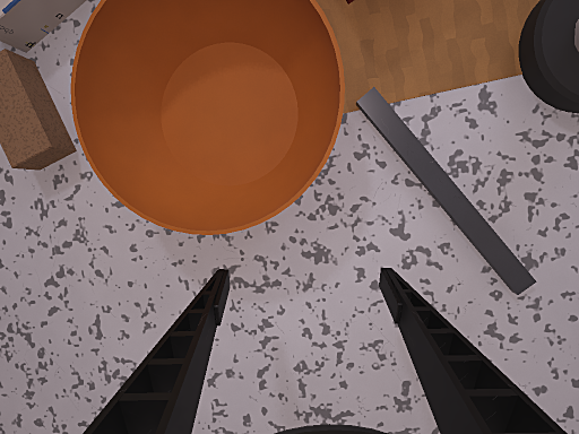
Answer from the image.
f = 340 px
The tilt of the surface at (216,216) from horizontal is 65°.
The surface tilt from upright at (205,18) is 36°.
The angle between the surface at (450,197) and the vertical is 90°.
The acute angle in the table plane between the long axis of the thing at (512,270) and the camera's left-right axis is 50°.
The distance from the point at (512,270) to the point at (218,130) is 233 mm.
